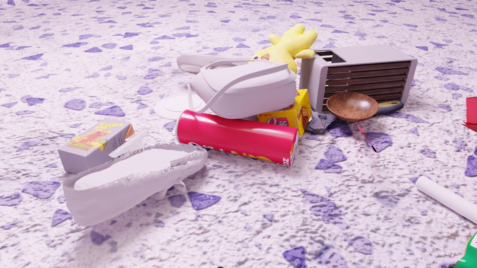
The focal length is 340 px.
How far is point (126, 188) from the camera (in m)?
0.493
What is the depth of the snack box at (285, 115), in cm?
70.4
